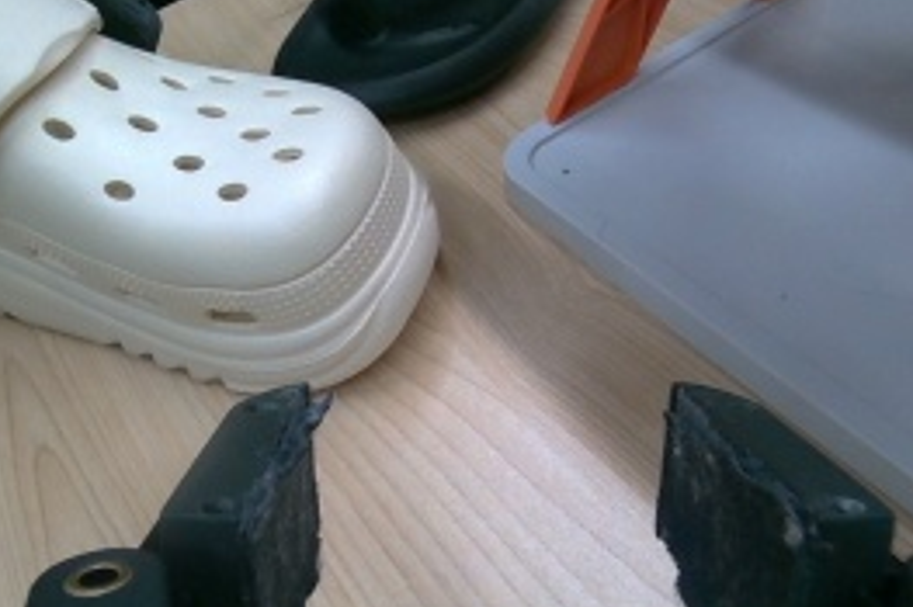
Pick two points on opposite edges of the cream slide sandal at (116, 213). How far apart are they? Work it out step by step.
Real size ≈ 9.9 cm
Endpoints: (72, 331), (173, 61)
Apparent size = √((173 - 72)² + (331 - 61)²) = 288 px
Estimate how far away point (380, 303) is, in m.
0.23
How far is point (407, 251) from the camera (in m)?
0.23
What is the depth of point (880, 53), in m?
0.27
